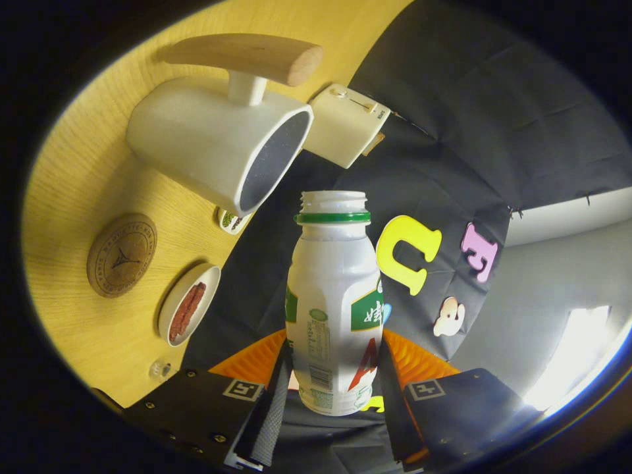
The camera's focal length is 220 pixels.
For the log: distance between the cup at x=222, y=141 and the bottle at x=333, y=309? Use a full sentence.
The direct distance between the cup at x=222, y=141 and the bottle at x=333, y=309 works out to 10.0cm.
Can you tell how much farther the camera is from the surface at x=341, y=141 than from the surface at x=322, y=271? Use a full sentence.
Measured from the camera, the surface at x=341, y=141 sits behind the surface at x=322, y=271 by 39.9cm.
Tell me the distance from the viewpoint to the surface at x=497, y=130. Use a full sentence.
In camera coordinates, the surface at x=497, y=130 has a depth of 64.8cm.
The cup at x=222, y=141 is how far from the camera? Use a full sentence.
The cup at x=222, y=141 has a depth from the camera of 8.1cm.
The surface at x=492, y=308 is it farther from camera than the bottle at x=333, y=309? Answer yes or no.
yes
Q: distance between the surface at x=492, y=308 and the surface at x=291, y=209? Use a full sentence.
Taking depth into account, the surface at x=492, y=308 and the surface at x=291, y=209 are 178.6cm apart.
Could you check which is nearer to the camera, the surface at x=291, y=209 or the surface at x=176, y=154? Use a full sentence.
Of the two, the surface at x=291, y=209 and the surface at x=176, y=154, the one nearest the camera is the surface at x=176, y=154.
